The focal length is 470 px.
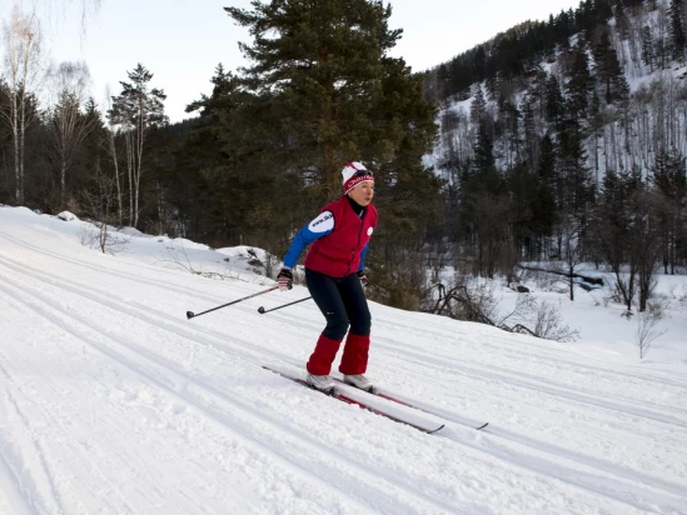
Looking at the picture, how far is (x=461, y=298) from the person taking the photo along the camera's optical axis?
12.4 metres

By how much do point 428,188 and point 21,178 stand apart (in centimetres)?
2424

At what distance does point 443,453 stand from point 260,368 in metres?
2.09

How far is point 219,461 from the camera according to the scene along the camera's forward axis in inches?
104

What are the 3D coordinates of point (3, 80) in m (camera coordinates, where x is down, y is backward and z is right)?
(-10.12, -27.42, -19.43)

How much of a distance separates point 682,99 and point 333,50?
78043mm

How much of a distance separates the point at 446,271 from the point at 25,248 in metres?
22.0

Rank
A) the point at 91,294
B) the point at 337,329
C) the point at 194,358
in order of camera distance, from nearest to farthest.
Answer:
the point at 337,329, the point at 194,358, the point at 91,294

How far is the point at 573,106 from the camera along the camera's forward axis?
73.8 metres

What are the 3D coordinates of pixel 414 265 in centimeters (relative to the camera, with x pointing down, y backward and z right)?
(33, -1906, 289)

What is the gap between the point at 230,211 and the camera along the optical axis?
2464 centimetres

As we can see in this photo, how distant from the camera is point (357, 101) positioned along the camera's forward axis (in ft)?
40.7

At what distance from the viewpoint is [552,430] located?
10.2 feet

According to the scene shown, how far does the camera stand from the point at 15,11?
14.5 ft

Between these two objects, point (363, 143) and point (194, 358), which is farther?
point (363, 143)

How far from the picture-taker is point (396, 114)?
13165 mm

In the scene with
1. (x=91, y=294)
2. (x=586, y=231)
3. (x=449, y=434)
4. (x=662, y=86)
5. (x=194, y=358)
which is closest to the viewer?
(x=449, y=434)

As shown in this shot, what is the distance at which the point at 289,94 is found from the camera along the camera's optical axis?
11995mm

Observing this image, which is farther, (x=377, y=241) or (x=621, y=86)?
(x=621, y=86)

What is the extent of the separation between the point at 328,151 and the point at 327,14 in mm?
3499

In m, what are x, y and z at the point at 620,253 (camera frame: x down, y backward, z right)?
(-0.29, -31.06, 18.44)

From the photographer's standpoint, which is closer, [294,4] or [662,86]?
[294,4]

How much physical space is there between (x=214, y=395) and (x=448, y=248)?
48516 mm
